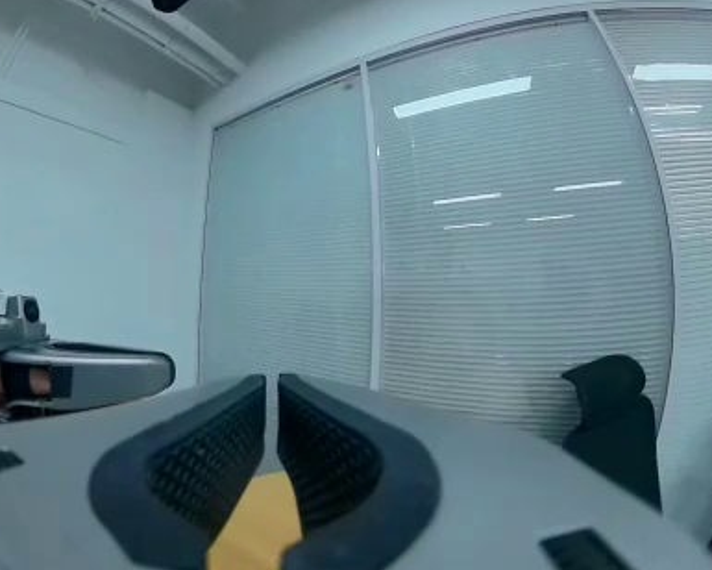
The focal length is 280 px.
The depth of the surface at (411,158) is 109.3 centimetres.
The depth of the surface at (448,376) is 106.8 centimetres.
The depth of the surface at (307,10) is 124.1 centimetres.
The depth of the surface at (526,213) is 95.1 centimetres.
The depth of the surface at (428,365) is 109.6 centimetres.
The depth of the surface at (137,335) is 130.1 centimetres.
